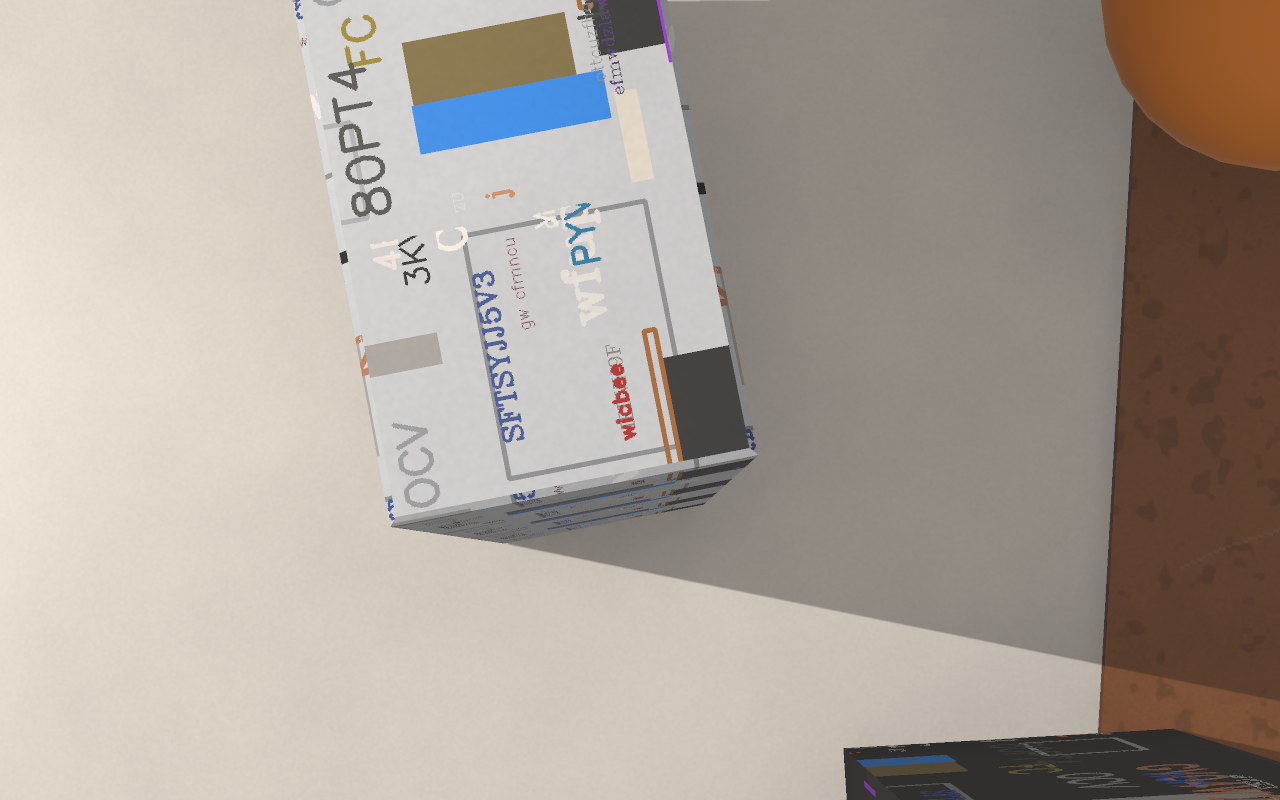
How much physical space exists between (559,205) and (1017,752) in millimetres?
174

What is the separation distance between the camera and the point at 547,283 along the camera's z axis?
203 millimetres

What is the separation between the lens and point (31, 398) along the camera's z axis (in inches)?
14.79

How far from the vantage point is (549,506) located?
231 millimetres

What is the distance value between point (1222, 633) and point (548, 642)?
121mm

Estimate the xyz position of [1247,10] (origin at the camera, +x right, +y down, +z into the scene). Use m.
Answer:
(0.096, -0.061, 0.326)

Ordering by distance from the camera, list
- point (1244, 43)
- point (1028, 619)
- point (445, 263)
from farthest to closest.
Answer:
1. point (1028, 619)
2. point (1244, 43)
3. point (445, 263)

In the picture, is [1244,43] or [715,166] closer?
[1244,43]

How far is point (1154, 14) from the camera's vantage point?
33.6cm

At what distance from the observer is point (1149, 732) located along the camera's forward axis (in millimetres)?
363

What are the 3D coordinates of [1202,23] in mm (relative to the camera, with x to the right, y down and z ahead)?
(90, -60, 330)

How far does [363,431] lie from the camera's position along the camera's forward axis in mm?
375

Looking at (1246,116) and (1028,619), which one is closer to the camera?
(1246,116)

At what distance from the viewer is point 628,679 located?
0.372 metres

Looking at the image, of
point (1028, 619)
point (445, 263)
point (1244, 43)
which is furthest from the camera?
point (1028, 619)

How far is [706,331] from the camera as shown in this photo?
0.202 m

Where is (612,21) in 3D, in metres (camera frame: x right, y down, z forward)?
(-0.003, -0.038, 0.205)

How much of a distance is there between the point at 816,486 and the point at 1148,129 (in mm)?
89

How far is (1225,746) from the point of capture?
333 mm

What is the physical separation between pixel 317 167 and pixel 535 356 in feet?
0.616

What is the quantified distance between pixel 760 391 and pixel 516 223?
177 mm

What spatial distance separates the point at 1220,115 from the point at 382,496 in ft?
0.524
